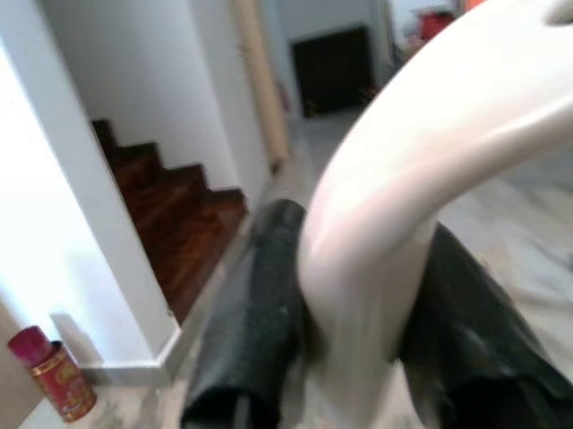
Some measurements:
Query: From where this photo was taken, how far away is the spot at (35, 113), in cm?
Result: 77.8
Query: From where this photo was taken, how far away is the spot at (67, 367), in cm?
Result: 100.6
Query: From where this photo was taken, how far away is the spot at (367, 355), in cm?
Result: 6.8
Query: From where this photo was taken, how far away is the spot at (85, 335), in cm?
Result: 105.8
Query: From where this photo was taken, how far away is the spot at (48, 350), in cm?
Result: 97.3
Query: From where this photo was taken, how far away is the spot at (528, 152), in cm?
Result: 6.5
